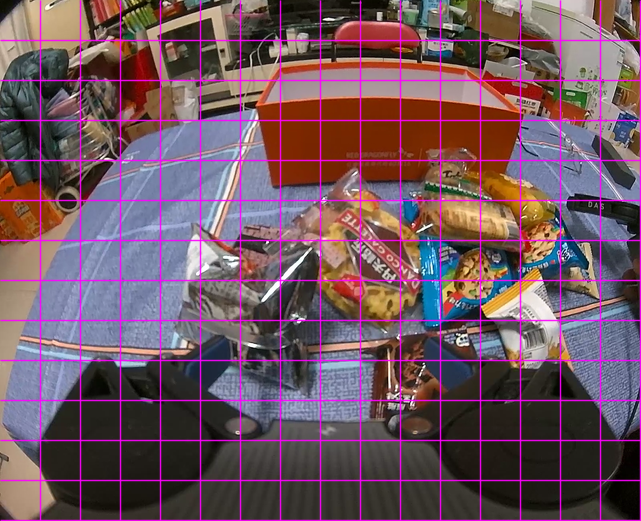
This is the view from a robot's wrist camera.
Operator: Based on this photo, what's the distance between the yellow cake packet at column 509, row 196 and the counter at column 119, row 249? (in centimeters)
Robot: 43.3
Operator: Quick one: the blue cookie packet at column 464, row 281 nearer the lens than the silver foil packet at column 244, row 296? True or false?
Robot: false
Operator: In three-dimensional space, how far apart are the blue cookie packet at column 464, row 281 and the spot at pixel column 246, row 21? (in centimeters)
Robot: 169.2
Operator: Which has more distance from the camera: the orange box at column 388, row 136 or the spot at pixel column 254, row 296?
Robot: orange box at column 388, row 136
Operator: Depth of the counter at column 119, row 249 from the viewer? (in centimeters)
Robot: 29.2
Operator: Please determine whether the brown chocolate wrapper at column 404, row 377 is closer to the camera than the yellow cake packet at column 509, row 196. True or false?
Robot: true
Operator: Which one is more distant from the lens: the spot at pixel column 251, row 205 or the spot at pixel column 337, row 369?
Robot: spot at pixel column 251, row 205
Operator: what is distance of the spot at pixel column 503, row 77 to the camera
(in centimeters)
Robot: 107.3
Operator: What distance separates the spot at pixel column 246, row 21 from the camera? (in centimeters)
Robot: 113.4
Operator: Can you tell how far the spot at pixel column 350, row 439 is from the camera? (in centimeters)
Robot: 5.5
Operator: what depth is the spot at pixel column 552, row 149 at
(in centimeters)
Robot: 39.4
